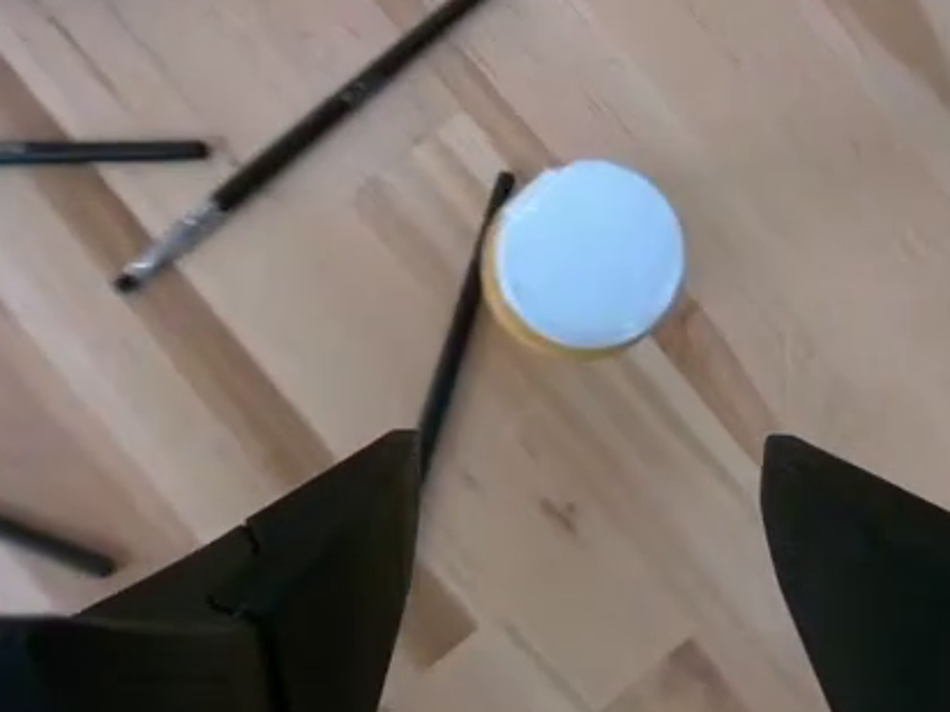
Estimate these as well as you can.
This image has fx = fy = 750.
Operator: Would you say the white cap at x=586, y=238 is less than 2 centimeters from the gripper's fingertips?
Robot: no
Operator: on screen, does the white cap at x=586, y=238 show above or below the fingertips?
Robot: above
